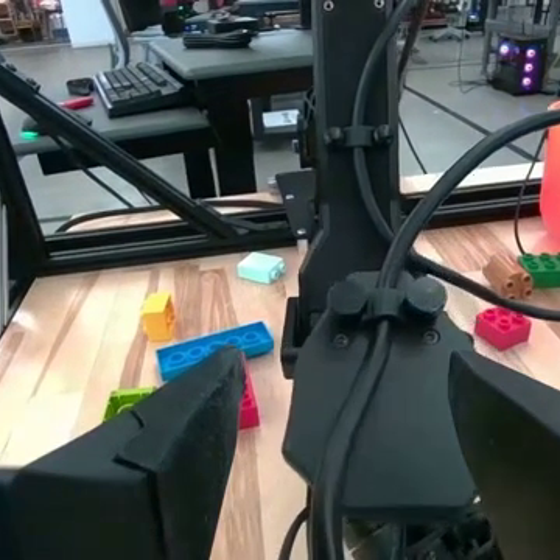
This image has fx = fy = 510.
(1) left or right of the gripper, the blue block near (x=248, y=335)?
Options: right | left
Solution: left
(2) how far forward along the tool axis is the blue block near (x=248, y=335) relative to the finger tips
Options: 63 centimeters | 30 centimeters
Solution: 30 centimeters
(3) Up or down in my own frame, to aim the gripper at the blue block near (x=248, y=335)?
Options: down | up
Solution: down
